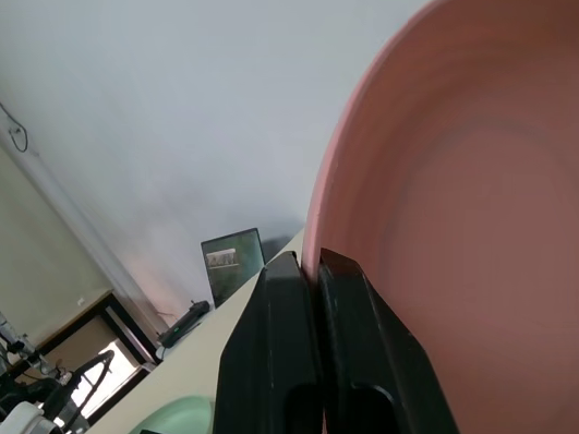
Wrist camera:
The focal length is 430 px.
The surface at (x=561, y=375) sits 0.151 meters from the camera.
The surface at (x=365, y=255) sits 0.119 meters from the camera.
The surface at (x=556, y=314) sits 0.154 meters from the camera.
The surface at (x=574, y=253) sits 0.160 meters from the camera.
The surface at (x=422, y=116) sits 0.130 meters from the camera.
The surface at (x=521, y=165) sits 0.152 meters from the camera.
